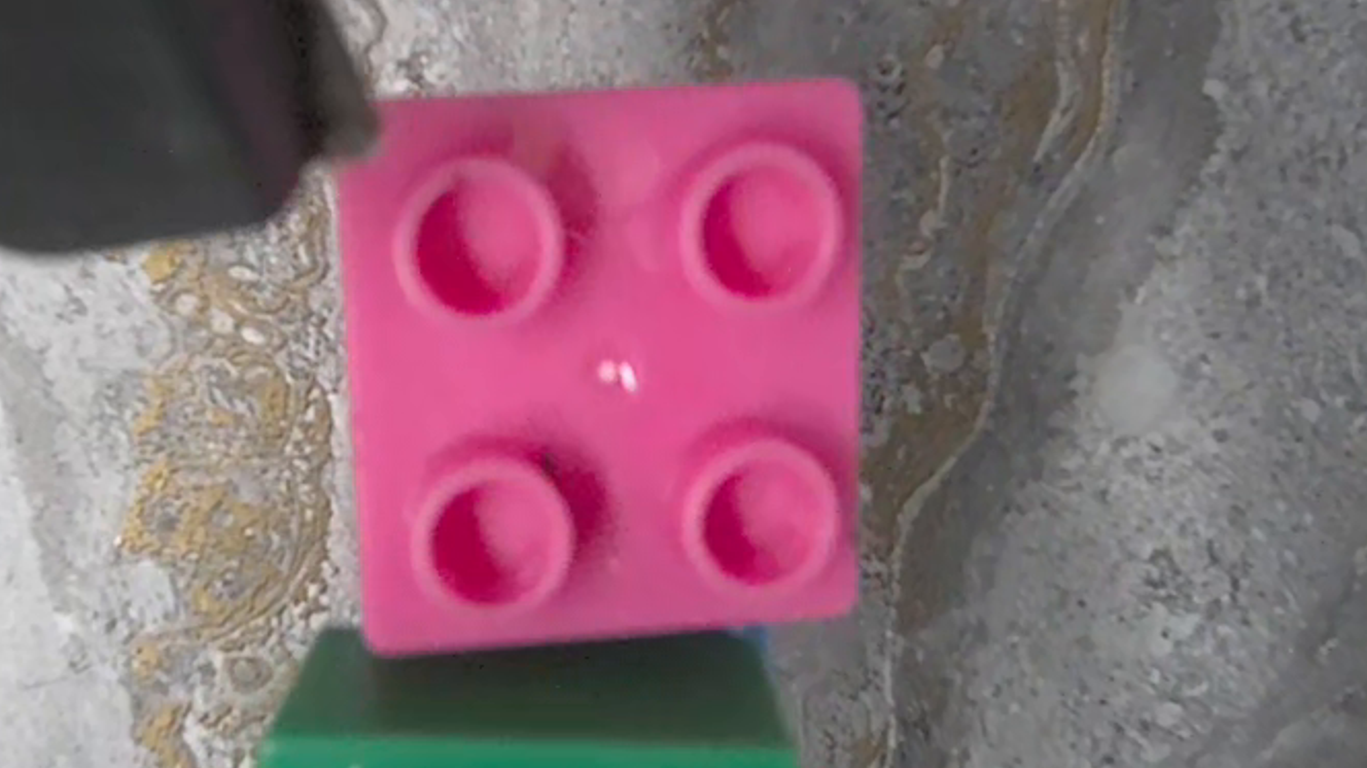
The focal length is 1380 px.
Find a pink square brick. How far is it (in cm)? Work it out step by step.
Pixel: (587, 252)
Endpoints: (350, 379), (860, 354)
Apparent span = √((860 − 350)² + (379 − 354)²) = 511 px
True span ≈ 3.0 cm
Distance = focal length × true span ÷ apparent span = 1380 × 3.0 ÷ 511 = 8.1 cm
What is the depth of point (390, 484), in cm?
8.1
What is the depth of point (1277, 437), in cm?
20.2
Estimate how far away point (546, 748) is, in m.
0.08
